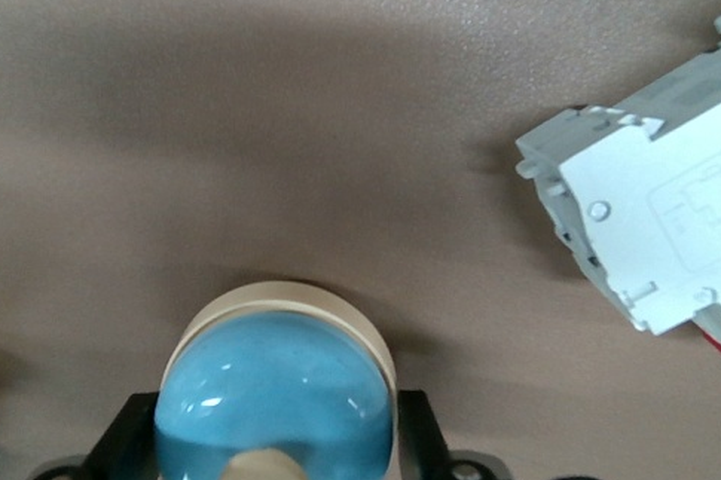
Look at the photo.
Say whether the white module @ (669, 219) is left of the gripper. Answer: no
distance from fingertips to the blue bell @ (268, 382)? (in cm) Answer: That's about 4.1 cm.
